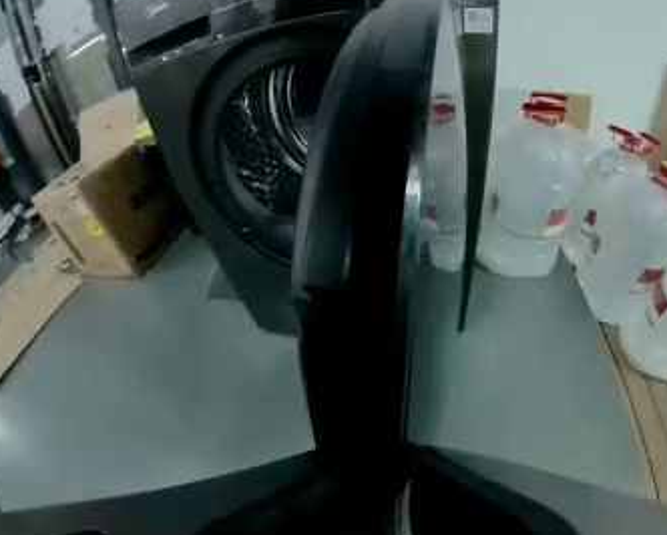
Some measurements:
The surface at (x=203, y=119) lies at a distance from the surface at (x=260, y=65) of about 13.9 centimetres.
Taking depth into account, the surface at (x=221, y=91) and the surface at (x=581, y=371) are 92.3 centimetres apart.
Between the surface at (x=203, y=119) and the surface at (x=175, y=175), the one lying at greater depth is the surface at (x=175, y=175).
The distance separating the surface at (x=175, y=175) and the surface at (x=129, y=336) is roughly 71.2 centimetres.
The surface at (x=505, y=89) appears at a camera distance of 86.4 centimetres.
The estimated depth of the surface at (x=221, y=91) from the camera is 44.4 centimetres.
Compared with the surface at (x=260, y=65), the surface at (x=581, y=371) is farther from the lens by 13.5 centimetres.
The camera is separated from the surface at (x=129, y=336) by 98.8 centimetres.
